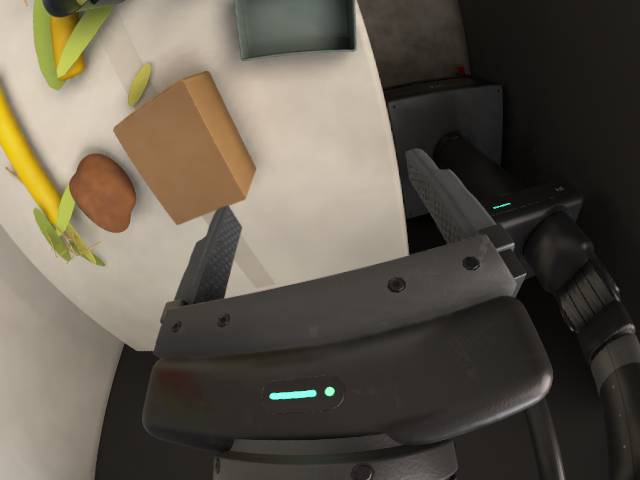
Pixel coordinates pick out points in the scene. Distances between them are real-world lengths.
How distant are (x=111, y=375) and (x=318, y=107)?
1.64m

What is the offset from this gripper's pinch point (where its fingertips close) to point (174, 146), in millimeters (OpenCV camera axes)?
(-179, -87, 120)

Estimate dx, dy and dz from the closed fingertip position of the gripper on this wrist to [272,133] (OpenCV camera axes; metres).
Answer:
(-0.070, -0.131, 0.212)

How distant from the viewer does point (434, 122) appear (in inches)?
30.11

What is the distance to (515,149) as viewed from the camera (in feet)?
2.52

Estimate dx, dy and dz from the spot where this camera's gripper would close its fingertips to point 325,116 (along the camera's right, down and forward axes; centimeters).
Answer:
(1.0, -15.1, 19.8)

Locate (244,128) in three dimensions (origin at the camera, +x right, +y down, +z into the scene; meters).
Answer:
(-0.114, -0.168, 0.354)

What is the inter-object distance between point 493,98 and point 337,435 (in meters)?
1.05

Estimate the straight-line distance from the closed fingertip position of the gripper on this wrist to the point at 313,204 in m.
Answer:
0.31

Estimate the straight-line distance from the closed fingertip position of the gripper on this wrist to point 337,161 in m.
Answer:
0.27

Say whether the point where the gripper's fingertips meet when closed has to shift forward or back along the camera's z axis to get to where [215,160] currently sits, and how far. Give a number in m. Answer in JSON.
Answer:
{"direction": "forward", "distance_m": 0.140}

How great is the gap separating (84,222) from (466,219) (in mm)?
720

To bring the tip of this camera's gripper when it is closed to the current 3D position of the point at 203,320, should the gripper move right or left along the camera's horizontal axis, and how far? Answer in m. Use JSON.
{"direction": "left", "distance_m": 0.035}

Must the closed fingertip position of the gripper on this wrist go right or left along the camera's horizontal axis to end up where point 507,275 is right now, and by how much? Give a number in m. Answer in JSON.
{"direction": "right", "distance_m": 0.048}

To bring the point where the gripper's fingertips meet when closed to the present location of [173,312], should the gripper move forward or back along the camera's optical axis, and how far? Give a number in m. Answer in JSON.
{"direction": "back", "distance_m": 0.072}

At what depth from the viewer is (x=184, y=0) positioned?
0.21m

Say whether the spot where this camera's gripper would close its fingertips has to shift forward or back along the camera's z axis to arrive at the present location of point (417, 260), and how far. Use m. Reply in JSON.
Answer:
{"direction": "back", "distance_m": 0.086}

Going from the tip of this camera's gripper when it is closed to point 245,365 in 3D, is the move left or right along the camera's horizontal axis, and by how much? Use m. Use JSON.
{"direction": "left", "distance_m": 0.017}

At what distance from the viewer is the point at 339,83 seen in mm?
316

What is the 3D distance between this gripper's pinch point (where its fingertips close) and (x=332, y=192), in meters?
0.29
